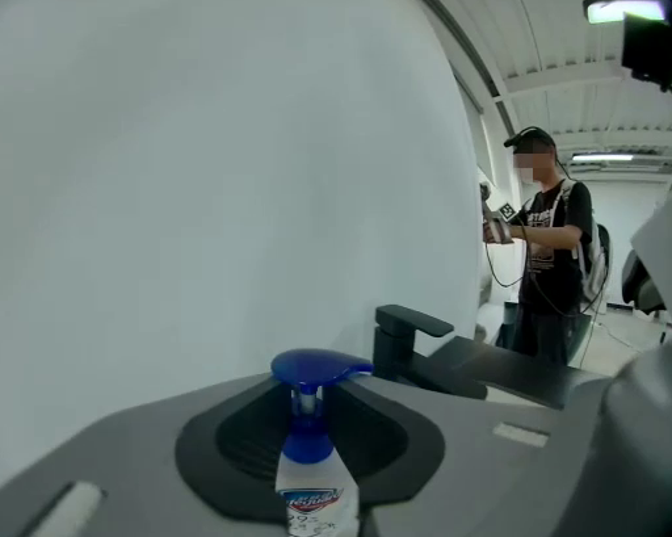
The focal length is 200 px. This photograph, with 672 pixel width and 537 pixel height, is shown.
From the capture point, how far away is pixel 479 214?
67.8 centimetres

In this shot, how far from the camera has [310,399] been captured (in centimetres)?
9.3

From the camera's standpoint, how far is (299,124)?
203 millimetres

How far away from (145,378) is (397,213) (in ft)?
1.286

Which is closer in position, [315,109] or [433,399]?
[433,399]

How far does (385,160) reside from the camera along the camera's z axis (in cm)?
30.2

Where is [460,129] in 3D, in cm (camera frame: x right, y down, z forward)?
(45.2, -49.2, 58.0)

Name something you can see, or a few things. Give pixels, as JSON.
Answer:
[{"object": "blue pump cap", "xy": [309, 369]}]

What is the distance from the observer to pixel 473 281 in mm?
633

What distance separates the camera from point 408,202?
0.347m

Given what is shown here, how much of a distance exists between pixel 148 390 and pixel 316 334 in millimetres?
191

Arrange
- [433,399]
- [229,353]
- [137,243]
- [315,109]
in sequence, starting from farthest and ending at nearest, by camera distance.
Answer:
[315,109] > [229,353] > [137,243] > [433,399]

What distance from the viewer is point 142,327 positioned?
0.383 feet

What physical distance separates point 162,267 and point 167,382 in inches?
4.32

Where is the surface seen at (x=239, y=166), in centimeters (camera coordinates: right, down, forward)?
(-9.0, -10.0, 16.5)

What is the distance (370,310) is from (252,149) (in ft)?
0.844

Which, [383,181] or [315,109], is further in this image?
[383,181]

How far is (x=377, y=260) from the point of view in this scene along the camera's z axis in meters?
0.295
